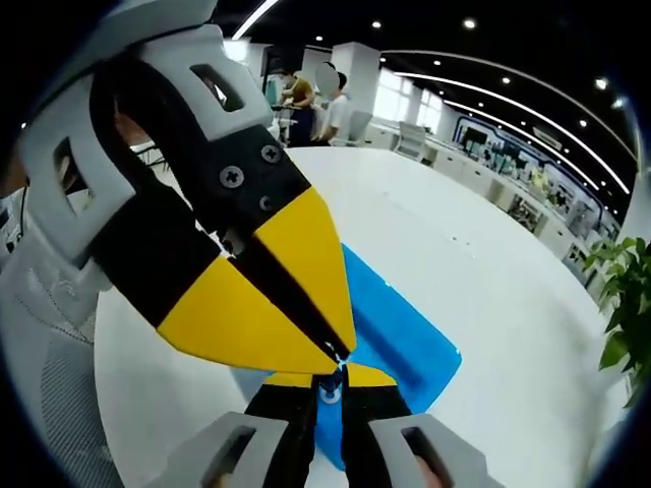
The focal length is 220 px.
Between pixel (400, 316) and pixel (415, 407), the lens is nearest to pixel (415, 407).
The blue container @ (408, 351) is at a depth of 6.6 inches.
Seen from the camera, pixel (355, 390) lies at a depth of 2.9 inches.
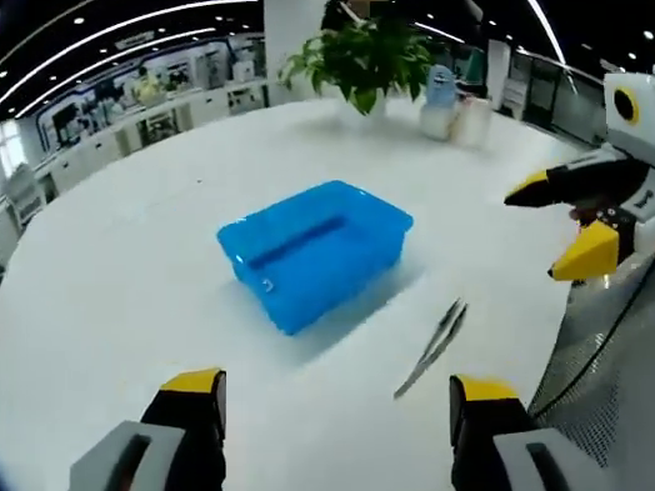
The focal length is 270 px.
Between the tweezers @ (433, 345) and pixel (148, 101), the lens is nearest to the tweezers @ (433, 345).
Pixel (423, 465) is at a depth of 5.1 inches.
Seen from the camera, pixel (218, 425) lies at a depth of 2.8 inches.
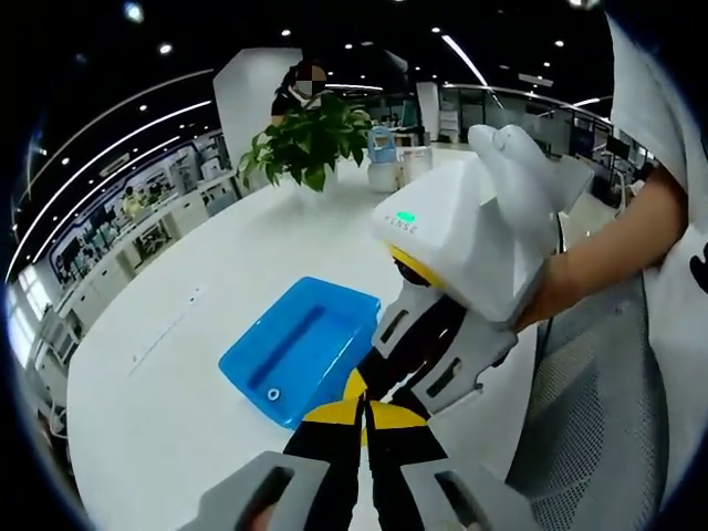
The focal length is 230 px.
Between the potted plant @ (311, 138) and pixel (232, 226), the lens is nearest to the potted plant @ (311, 138).
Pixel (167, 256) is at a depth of 24.7 inches.
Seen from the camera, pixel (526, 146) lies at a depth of 2.4 inches.
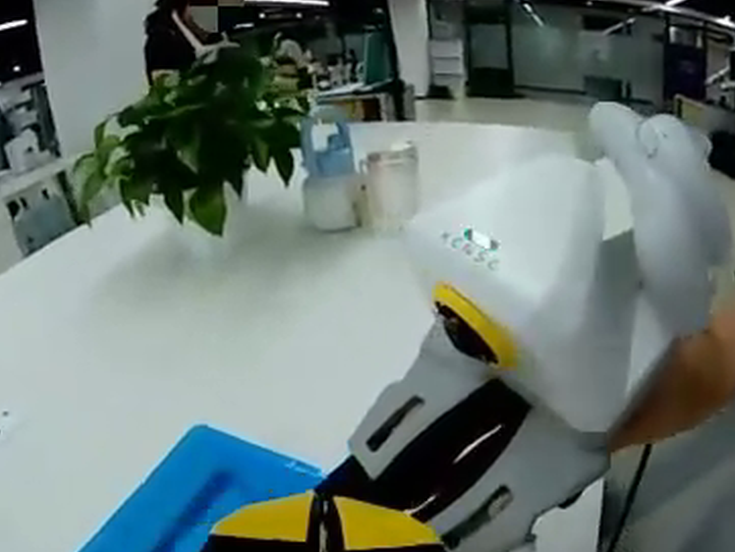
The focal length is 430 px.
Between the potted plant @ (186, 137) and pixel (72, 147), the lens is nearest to the potted plant @ (186, 137).
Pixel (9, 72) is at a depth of 113.9 inches.
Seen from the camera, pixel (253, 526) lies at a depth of 3.2 inches.
